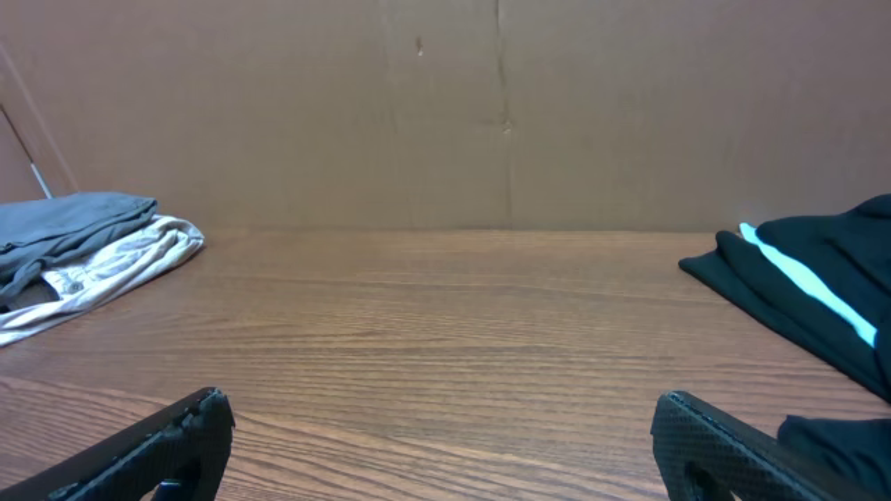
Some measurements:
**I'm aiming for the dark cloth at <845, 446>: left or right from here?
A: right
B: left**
A

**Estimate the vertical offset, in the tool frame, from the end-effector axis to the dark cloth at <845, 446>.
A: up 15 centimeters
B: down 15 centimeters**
B

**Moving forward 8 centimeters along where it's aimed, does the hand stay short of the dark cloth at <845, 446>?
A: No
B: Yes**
B

